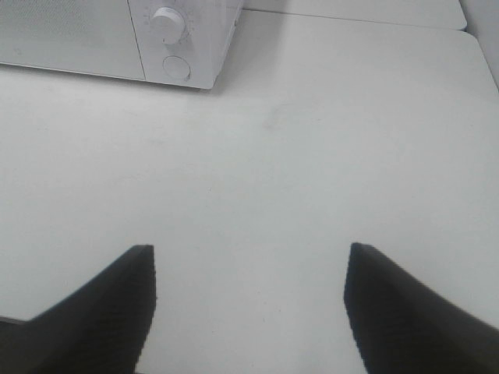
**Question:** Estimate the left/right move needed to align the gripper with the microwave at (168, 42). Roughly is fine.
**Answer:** Around 8 cm to the left.

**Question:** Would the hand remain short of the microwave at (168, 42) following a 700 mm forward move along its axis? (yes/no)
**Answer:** no

